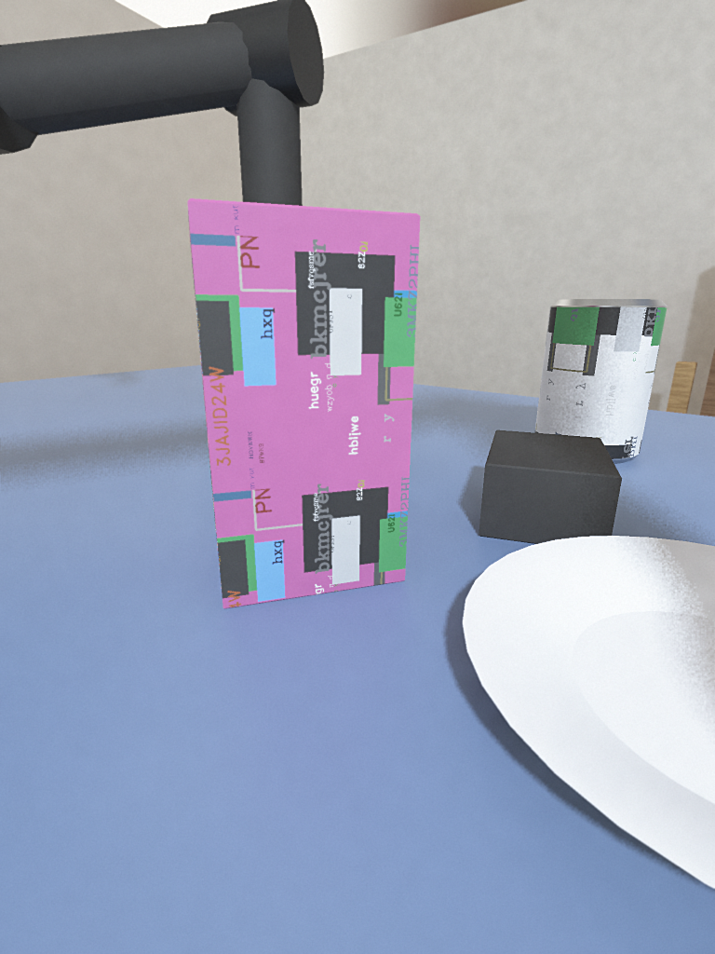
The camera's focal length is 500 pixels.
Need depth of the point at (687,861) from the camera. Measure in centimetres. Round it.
around 8 cm
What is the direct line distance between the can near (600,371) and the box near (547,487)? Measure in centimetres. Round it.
around 15 cm
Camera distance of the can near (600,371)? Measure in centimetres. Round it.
around 33 cm
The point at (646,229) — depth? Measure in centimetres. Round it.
around 298 cm
